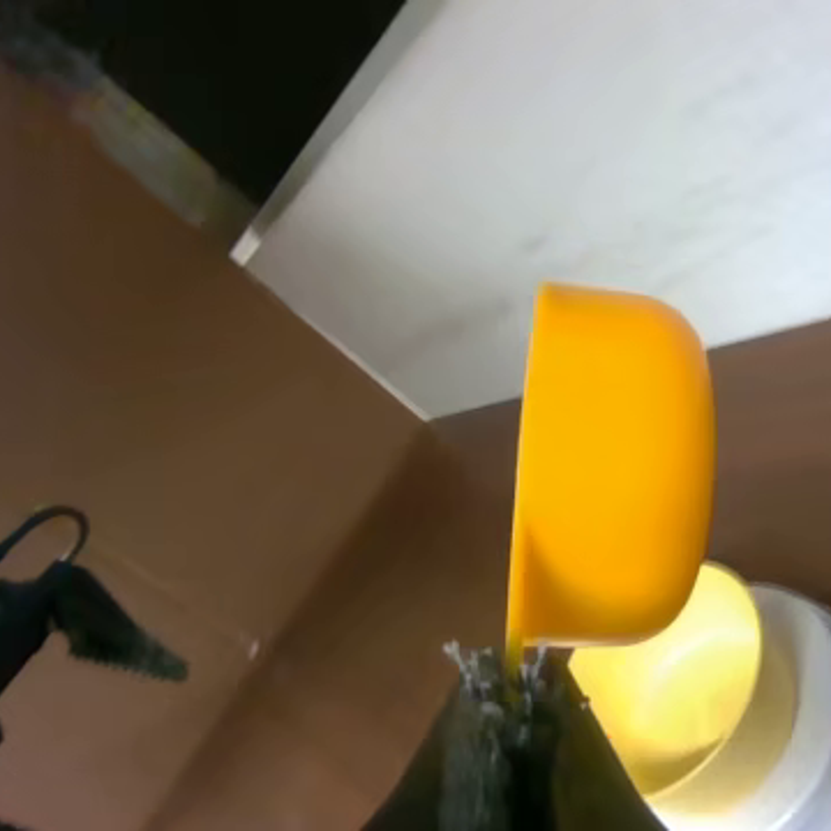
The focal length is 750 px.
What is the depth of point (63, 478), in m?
0.91
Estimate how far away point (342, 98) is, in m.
0.70
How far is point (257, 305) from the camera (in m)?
1.08
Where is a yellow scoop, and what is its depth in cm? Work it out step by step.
Location: (612, 506)
Edge pixels: (602, 642), (628, 295)
Size in the image = √((628 − 602)² + (642 − 295)²) = 348 px
True size ≈ 5.2 cm
Distance from the camera = focal length × true size / size in the image = 750 × 5.2 / 348 = 11.2 cm
